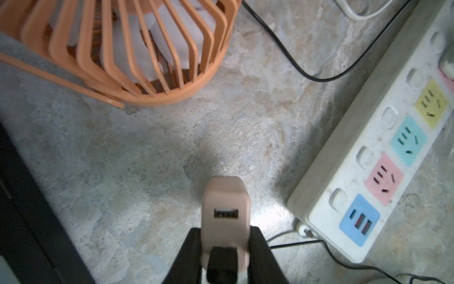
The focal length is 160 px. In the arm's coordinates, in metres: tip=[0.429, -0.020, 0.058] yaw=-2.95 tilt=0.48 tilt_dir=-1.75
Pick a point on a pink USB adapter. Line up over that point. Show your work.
Pink USB adapter: pixel (225, 203)
Going straight down, the gripper lands at: (224, 233)
Error right in the image ≈ -0.002 m
Error up in the image ≈ 0.024 m
Image right, in the arm's axes = (cos(yaw), sin(yaw)) = (cos(-2.95), sin(-2.95)) = (-0.982, -0.190)
Image up, in the arm's axes = (-sin(yaw), cos(yaw)) = (0.190, -0.982)
Move = error right * image right + error up * image up = -0.002 * (-0.982, -0.190) + 0.024 * (0.190, -0.982) = (0.007, -0.023) m
Target = tip + move = (0.429, -0.020) + (0.007, -0.023) = (0.436, -0.043) m
Distance to move = sqrt(0.007^2 + (-0.023)^2) = 0.024 m
Lined up already (within 0.02 m)? 0.024 >= 0.02, so no
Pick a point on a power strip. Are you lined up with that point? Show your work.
Power strip: pixel (326, 172)
Going straight down, the gripper lands at: (224, 233)
Error right in the image ≈ 0.092 m
Error up in the image ≈ 0.027 m
Image right, in the arm's axes = (cos(yaw), sin(yaw)) = (cos(-2.95), sin(-2.95)) = (-0.982, -0.190)
Image up, in the arm's axes = (-sin(yaw), cos(yaw)) = (0.190, -0.982)
Move = error right * image right + error up * image up = 0.092 * (-0.982, -0.190) + 0.027 * (0.190, -0.982) = (-0.085, -0.044) m
Target = tip + move = (0.429, -0.020) + (-0.085, -0.044) = (0.344, -0.064) m
Distance to move = sqrt((-0.085)^2 + (-0.044)^2) = 0.096 m
Lined up (within 0.02 m)? 0.096 >= 0.02, so no
